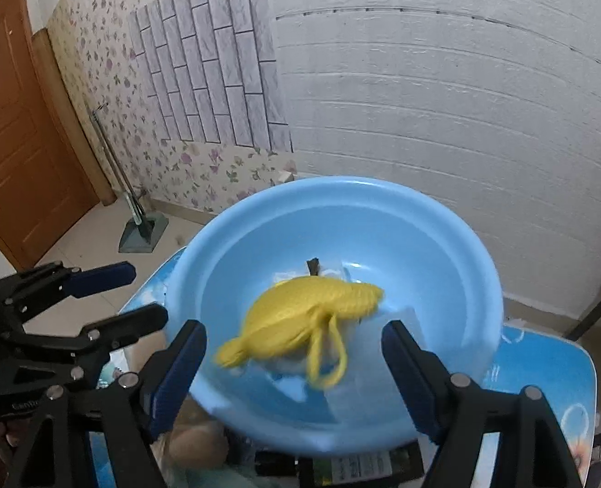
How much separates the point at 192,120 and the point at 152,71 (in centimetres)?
27.7

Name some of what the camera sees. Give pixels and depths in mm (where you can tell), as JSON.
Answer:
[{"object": "basin", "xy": [456, 232], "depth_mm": 215}, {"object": "pouch", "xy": [297, 313], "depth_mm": 160}, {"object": "blue table", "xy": [572, 396]}]

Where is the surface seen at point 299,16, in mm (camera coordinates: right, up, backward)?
(2, 536, -498)

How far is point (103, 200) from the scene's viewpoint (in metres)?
1.69

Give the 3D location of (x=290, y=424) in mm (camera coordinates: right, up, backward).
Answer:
(-5, -96, -128)

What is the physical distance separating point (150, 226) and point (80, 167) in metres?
1.03

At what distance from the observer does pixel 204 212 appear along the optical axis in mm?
1280

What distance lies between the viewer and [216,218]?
0.26m

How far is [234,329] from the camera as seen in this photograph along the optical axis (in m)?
0.25

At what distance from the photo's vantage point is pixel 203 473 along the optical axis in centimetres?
16.7

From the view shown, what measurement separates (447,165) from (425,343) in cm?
52.8

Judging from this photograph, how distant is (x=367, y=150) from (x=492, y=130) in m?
0.33

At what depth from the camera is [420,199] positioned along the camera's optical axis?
0.25 meters

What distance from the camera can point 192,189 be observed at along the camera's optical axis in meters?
1.21

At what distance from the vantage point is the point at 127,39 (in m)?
0.72

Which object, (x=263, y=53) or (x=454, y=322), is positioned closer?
(x=454, y=322)

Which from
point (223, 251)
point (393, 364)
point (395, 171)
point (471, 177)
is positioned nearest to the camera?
point (393, 364)

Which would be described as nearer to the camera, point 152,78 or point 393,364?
point 393,364
